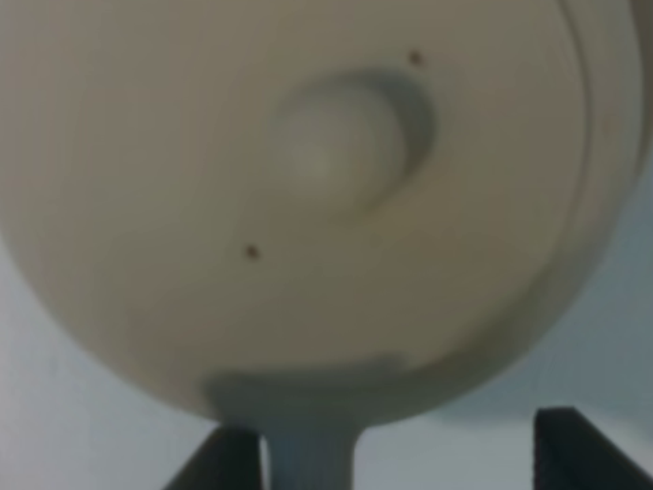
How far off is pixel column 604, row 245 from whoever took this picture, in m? Maybe 0.157 m.
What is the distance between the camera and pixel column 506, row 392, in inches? Maybe 7.1 in.
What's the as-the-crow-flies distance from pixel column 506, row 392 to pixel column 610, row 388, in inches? Roughly 0.9 in.
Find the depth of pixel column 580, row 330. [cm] Pixel column 580, row 330 sits about 17.4 cm away.
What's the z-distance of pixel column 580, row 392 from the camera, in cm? Maybe 17.9 cm.
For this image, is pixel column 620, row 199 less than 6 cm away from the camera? No.
